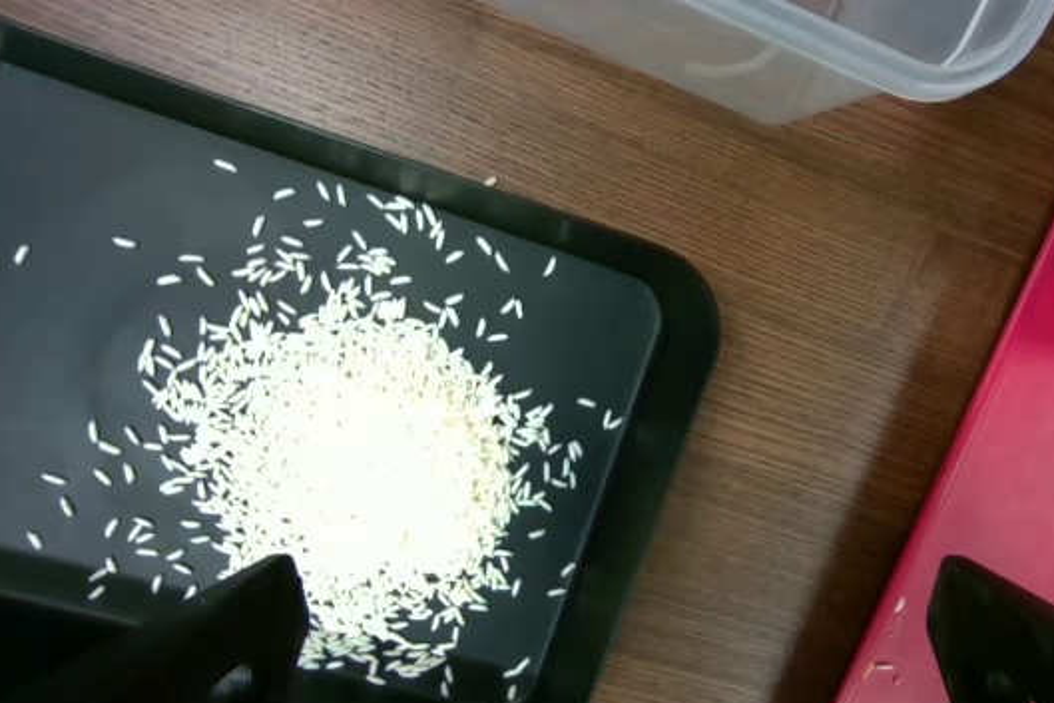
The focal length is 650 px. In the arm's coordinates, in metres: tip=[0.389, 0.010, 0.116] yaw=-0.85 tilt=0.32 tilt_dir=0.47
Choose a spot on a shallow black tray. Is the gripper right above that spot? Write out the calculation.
Shallow black tray: pixel (682, 359)
Going straight down, the gripper lands at: (589, 407)
Offset right in the image: about 0.031 m
Offset up in the image: about 0.017 m
Image right, in the arm's axes = (cos(yaw), sin(yaw)) = (cos(-0.85), sin(-0.85)) = (0.660, -0.751)
Image up, in the arm's axes = (-sin(yaw), cos(yaw)) = (0.751, 0.660)
Move = offset right * image right + offset up * image up = 0.031 * (0.660, -0.751) + 0.017 * (0.751, 0.660) = (0.033, -0.012) m
New position = tip + move = (0.389, 0.010) + (0.033, -0.012) = (0.422, -0.002) m
Distance to move = sqrt(0.033^2 + (-0.012)^2) = 0.035 m
Lined up (within 0.02 m)? 0.035 >= 0.02, so no
